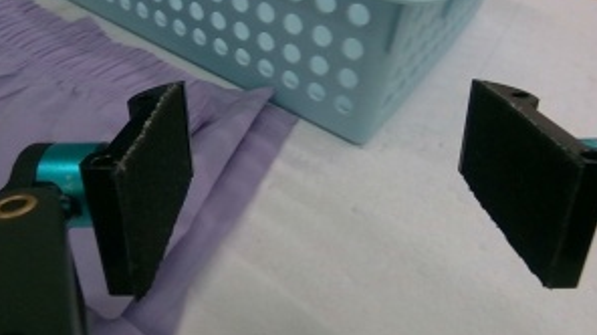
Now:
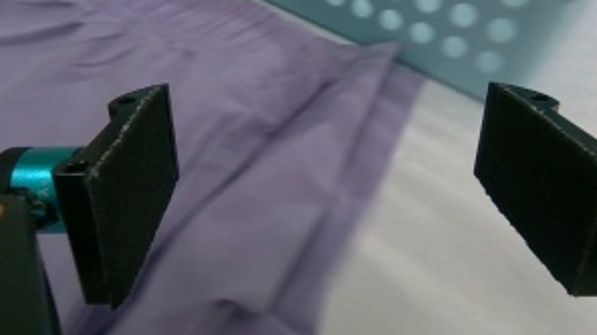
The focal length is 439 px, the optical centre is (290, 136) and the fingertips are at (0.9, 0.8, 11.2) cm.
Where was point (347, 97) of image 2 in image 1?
[220, 134]
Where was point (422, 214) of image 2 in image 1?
[281, 235]
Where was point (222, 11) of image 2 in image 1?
[113, 56]
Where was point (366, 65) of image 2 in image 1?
[242, 106]
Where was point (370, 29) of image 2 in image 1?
[250, 75]
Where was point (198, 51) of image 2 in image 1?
[85, 91]
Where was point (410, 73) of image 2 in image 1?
[283, 113]
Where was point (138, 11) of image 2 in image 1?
[33, 54]
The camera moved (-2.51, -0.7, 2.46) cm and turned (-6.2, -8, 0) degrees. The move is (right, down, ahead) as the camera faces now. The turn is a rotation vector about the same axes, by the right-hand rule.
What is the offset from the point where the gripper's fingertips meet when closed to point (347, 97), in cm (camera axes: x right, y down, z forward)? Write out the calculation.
In image 1: (220, 134)
Lens distortion: small
Corrected for the turn = (220, 134) rotated by (6.2, 8, 0) degrees = (282, 87)
Disparity in x = 282 − 347 = -65 px
Pixels from centre = 282 − 290 = -8 px
Depth = (focal length × move right − pixels from centre × move ahead) ÷ disparity = (439 × (-2.51) − (-8) × 2.46) ÷ (-65) = (-1101.89 − (-19.68)) ÷ (-65) = -1082.21 ÷ (-65) = 16.6 cm
Right of the camera = (x − centre x) × depth ÷ focal length = (347 − 290) × 16.6 ÷ 439 = 2.2 cm
Down from the camera = (y − centre y) × depth ÷ focal length = (97 − 136) × 16.6 ÷ 439 = -1.5 cm
Offset = (right, down, depth) − fingertips = (2.2, -1.5, 16.6) − (0.9, 0.8, 11.2) = (1.3, -2.3, 5.4) cm
Is that point where the fingertips would close? no
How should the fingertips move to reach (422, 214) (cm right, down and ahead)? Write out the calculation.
In image 1: (281, 235)
Lens distortion: small
Corrected for the turn = (281, 235) rotated by (6.2, 8, 0) degrees = (342, 187)
Disparity in x = 342 − 422 = -80 px
Pixels from centre = 342 − 290 = 52 px
Depth = (focal length × move right − pixels from centre × move ahead) ÷ disparity = (439 × (-2.51) − 52 × 2.46) ÷ (-80) = (-1101.89 − 127.92) ÷ (-80) = -1229.81 ÷ (-80) = 15.4 cm
Right of the camera = (x − centre x) × depth ÷ focal length = (422 − 290) × 15.4 ÷ 439 = 4.6 cm
Down from the camera = (y − centre y) × depth ÷ focal length = (214 − 136) × 15.4 ÷ 439 = 2.7 cm
Offset = (right, down, depth) − fingertips = (4.6, 2.7, 15.4) − (0.9, 0.8, 11.2) = (3.7, 1.9, 4.2) cm
Is that point where the fingertips would close? no
